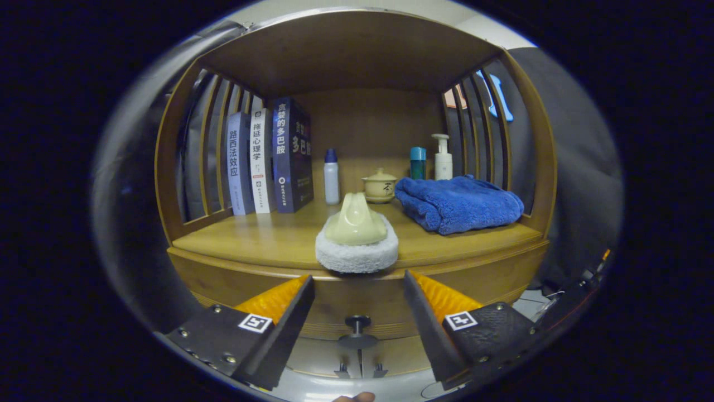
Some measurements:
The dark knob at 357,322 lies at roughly 14.2 cm from the camera.
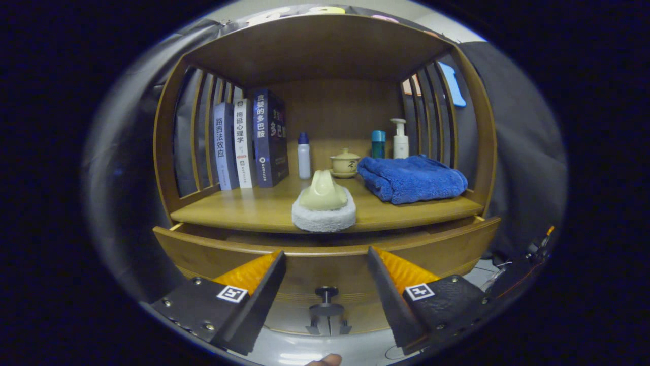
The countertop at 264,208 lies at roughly 23.6 cm from the camera.
